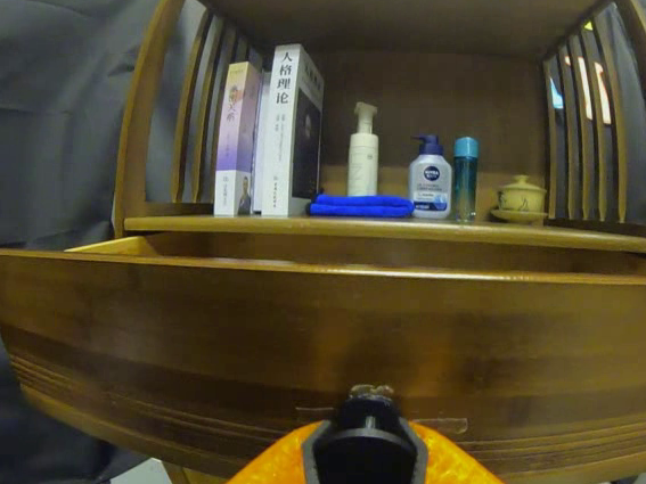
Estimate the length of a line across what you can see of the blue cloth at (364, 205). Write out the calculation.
Actual size ≈ 13.2 cm
Edges: (311, 204), (413, 207)
Apparent size = √((413 − 311)² + (207 − 204)²) = 102 px
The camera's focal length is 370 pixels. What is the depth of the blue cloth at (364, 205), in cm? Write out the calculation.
Distance from the camera = focal length × actual size / apparent size = 370 × 13.2 / 102 = 47.9 cm
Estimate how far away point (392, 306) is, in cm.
14.8
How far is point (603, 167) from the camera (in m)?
0.403
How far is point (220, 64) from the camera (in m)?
0.436
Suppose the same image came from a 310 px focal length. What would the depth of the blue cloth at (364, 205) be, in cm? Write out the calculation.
Distance from the camera = focal length × actual size / apparent size = 310 × 13.2 / 102 = 40.1 cm
